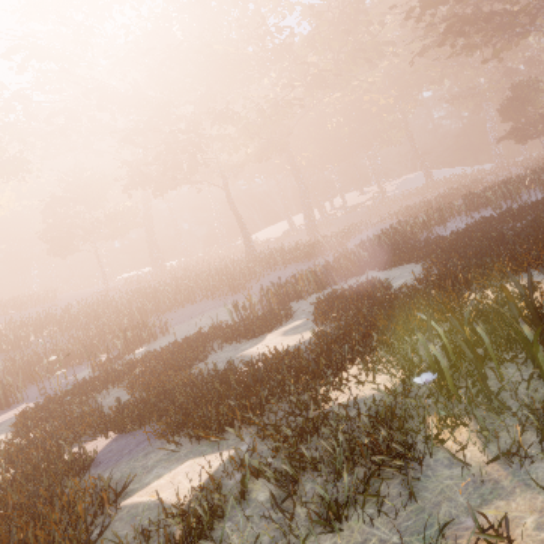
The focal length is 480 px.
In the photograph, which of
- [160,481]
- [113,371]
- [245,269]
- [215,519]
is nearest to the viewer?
[215,519]

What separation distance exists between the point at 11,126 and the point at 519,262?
141 ft

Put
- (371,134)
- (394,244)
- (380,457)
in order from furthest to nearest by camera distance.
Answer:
1. (371,134)
2. (394,244)
3. (380,457)

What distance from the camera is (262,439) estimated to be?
7381 mm

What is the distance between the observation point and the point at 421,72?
56153 mm

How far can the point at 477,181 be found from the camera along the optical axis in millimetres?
46046

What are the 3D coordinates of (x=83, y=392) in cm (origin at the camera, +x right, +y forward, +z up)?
(-590, 1609, -362)

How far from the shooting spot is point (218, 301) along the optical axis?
31821 millimetres

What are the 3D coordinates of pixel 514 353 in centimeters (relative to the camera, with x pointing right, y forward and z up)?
(343, 697, -109)

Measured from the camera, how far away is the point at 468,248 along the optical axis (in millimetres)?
15085

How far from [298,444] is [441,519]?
9.00ft

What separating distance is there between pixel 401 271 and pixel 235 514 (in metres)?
12.6

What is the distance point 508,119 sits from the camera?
4045 cm

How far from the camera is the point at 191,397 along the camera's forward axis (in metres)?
10.9

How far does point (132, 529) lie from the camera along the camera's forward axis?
6.54 meters

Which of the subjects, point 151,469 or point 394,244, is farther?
point 394,244

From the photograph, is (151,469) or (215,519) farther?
(151,469)

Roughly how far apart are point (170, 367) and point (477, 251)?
373 inches

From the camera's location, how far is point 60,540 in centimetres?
616

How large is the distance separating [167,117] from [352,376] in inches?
1426

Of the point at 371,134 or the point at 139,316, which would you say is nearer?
the point at 139,316

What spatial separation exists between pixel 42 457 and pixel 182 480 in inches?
191

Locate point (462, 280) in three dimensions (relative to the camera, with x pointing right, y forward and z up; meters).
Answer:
(4.19, 10.63, -0.11)
